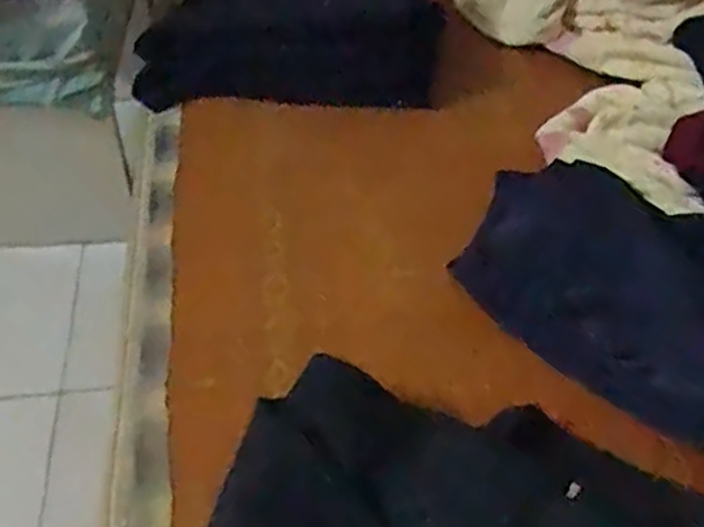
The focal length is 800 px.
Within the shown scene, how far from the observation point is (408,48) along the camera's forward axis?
4.112 ft

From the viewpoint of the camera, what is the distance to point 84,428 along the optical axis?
43.41 inches

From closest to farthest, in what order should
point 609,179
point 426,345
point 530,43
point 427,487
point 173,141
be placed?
point 427,487
point 426,345
point 609,179
point 173,141
point 530,43

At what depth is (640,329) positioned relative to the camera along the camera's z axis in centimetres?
79.8

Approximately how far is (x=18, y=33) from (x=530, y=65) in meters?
0.72

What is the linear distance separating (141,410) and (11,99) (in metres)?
0.60

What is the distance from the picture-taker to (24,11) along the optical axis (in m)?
1.07

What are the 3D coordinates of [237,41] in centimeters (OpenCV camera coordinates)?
(-16.5, -32.0, 113.6)

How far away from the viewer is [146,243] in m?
0.87

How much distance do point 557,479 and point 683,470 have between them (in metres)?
0.16

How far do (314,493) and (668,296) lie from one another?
1.386 ft

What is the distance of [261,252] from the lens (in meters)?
0.84

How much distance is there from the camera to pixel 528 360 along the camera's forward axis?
0.78 metres

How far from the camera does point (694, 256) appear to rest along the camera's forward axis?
2.766 feet

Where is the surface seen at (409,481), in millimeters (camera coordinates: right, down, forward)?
(46, 176, 649)

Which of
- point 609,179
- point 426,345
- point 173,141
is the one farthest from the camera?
point 173,141

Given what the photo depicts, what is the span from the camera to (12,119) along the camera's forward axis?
44.94 inches

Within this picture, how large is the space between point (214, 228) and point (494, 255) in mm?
300

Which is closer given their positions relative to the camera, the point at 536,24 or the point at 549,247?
the point at 549,247

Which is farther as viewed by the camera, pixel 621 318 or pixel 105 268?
pixel 105 268

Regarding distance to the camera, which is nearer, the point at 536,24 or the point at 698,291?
the point at 698,291

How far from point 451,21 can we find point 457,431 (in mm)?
776

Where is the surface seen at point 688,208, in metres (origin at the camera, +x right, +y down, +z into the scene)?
(0.373, -0.062, 0.884)
